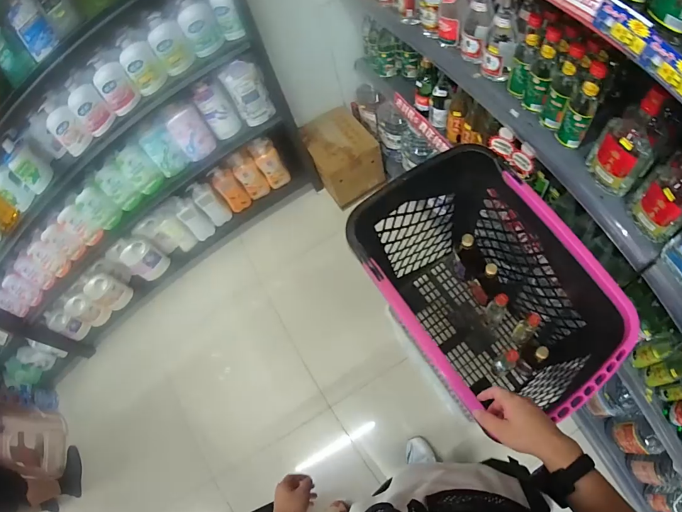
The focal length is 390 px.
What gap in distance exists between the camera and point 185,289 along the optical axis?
154.3 cm

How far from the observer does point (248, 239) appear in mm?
1569

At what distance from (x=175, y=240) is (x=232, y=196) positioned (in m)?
0.294

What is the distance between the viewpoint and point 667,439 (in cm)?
64.5

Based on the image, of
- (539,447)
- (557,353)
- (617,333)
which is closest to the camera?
(539,447)

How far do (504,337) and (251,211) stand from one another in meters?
1.093

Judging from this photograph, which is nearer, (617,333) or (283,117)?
(617,333)

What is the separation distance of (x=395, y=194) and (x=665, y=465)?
1.077 meters

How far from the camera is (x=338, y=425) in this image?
129.1cm

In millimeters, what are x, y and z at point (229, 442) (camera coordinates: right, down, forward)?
(-447, 673, 1290)

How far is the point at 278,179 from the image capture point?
4.951 ft

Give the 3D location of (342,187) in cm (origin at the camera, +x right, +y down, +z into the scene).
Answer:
(0.3, -25.7, 144.8)

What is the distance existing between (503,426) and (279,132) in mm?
1215

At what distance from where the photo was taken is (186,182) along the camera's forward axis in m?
1.311

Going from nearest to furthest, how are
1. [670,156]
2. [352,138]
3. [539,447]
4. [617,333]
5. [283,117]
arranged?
1. [539,447]
2. [670,156]
3. [617,333]
4. [283,117]
5. [352,138]

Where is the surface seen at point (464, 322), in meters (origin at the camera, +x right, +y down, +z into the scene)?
(0.349, 0.190, 1.055)

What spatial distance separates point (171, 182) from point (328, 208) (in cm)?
67.3

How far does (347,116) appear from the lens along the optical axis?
4.862 feet

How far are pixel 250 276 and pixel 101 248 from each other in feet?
2.058

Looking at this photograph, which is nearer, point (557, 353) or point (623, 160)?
point (623, 160)

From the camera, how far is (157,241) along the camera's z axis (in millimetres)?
1440

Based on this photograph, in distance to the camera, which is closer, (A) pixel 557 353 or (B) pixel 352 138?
(A) pixel 557 353

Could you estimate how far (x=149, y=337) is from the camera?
4.919 feet
